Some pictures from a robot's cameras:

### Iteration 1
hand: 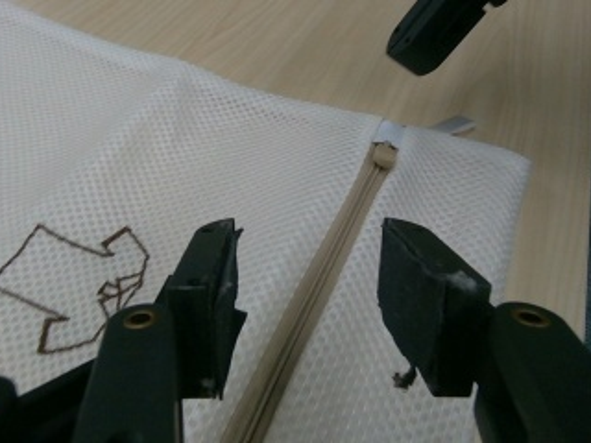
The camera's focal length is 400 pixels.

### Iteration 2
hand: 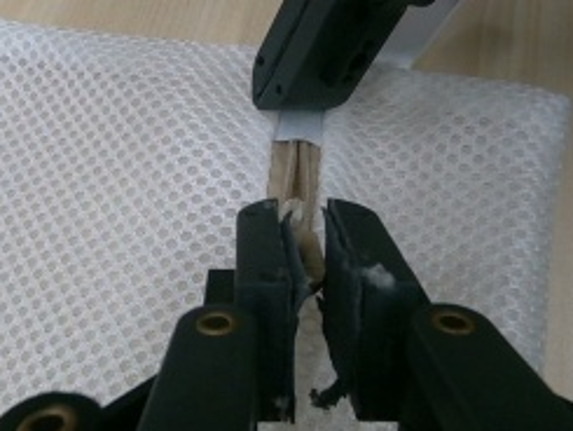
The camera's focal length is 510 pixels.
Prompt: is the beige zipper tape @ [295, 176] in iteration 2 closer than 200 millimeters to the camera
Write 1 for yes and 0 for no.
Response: 1

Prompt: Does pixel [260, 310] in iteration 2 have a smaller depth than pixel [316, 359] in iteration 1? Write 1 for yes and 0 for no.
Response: 1

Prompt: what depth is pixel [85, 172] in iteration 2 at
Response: 146 millimeters

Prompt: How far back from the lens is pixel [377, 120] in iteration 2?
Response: 144 millimeters

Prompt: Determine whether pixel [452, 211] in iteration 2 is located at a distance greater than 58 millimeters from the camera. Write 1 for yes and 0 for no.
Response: 1

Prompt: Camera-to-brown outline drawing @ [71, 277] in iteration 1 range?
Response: 177 millimeters

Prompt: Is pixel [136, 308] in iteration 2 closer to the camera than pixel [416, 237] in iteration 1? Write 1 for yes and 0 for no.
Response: 0

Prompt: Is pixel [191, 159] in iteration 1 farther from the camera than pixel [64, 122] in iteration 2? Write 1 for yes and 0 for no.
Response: 1

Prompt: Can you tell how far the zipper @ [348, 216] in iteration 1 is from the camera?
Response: 199 millimeters

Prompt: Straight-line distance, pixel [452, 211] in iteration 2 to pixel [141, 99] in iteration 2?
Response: 96 millimeters

